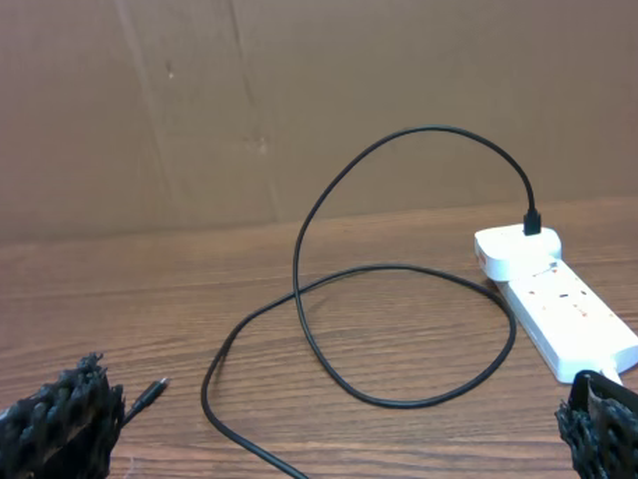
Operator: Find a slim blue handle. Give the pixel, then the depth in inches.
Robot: can't see any slim blue handle
Operator: Give the horizontal offset in the image from the fingertips to the black plug at (533, 228). (in inches)
Robot: right: 6.5
